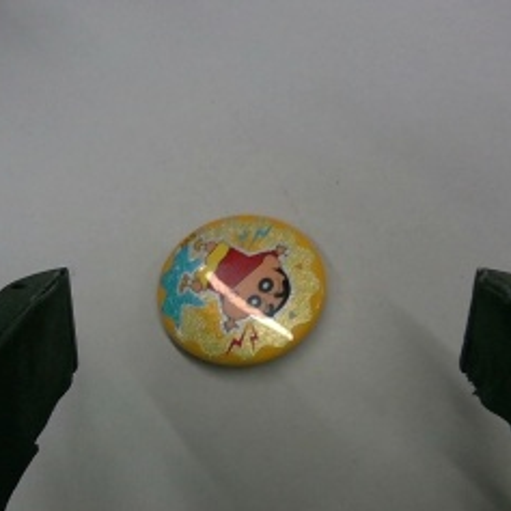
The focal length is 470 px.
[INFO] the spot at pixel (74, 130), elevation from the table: 0.0 centimeters
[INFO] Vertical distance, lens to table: 11.3 centimeters
